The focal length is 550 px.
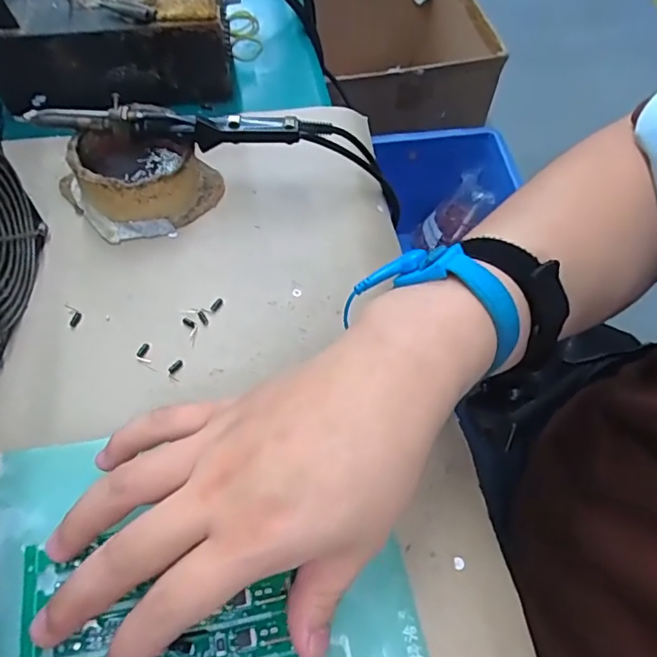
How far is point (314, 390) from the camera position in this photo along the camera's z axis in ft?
0.76

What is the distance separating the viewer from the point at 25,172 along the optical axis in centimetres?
42.0

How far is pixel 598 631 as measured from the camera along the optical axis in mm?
298

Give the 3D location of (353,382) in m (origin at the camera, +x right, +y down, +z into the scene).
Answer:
(0.011, 0.022, 0.230)

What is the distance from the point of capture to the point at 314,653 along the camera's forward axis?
238 mm

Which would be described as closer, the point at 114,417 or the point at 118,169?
the point at 114,417

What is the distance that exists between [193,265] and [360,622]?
240 mm

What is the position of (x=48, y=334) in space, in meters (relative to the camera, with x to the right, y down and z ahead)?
(-0.178, 0.004, 0.349)

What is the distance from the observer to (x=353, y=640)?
25.8cm

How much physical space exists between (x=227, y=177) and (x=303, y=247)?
0.09m

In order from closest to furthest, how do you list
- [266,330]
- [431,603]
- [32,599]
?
[32,599] → [431,603] → [266,330]

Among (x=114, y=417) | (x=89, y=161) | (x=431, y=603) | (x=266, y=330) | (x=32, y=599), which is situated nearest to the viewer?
(x=32, y=599)

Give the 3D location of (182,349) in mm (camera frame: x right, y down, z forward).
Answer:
(-91, 13, 342)

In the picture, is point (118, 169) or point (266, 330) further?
point (118, 169)

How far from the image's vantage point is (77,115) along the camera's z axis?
368mm

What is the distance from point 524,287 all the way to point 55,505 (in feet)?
0.81

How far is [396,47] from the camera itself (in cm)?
152.2

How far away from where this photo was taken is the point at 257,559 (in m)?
0.21

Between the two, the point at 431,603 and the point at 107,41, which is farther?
the point at 107,41

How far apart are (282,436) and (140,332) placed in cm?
16.6

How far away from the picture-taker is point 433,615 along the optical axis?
10.67 inches

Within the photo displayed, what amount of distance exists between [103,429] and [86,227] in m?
0.15

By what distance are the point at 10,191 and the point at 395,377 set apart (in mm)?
272
